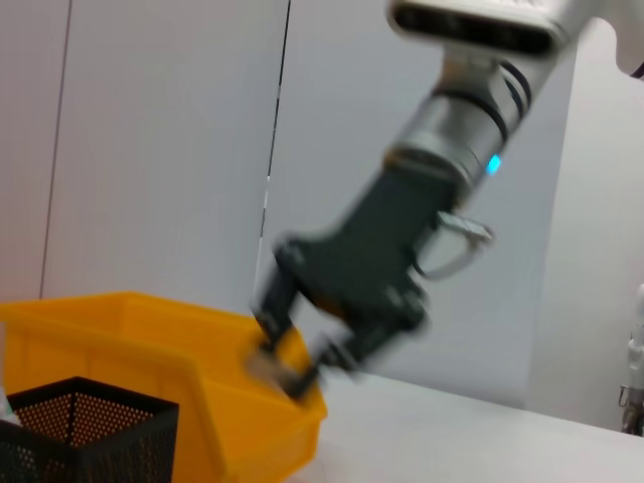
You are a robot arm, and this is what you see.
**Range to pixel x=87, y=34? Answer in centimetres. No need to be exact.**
Approximately 56 cm

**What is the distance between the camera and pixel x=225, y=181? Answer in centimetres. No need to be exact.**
Approximately 81 cm

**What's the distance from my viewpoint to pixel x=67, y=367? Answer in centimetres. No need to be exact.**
Approximately 42 cm

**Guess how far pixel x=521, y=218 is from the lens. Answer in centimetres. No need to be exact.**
Approximately 80 cm

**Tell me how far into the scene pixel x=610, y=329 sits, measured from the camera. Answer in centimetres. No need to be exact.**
Approximately 237 cm

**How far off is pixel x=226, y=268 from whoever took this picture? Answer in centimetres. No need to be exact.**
Approximately 84 cm

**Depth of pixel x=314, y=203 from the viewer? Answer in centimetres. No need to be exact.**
Approximately 89 cm

